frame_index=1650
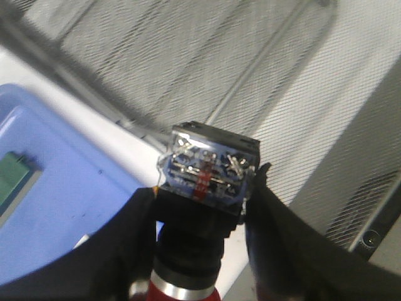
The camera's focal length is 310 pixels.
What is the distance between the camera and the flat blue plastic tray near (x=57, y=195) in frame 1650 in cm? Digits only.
40.1

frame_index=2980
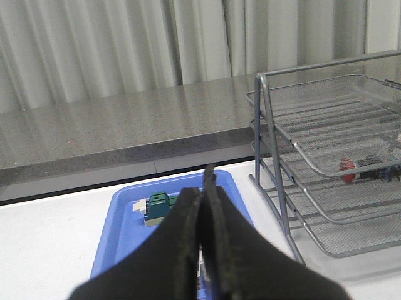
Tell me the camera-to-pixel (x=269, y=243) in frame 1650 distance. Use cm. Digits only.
8.5

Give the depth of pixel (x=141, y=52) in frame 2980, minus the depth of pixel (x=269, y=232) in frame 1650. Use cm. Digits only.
106.2

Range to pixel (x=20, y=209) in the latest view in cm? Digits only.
69.8

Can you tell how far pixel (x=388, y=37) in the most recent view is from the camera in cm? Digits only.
125.3

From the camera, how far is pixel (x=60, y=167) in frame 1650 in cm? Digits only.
40.6

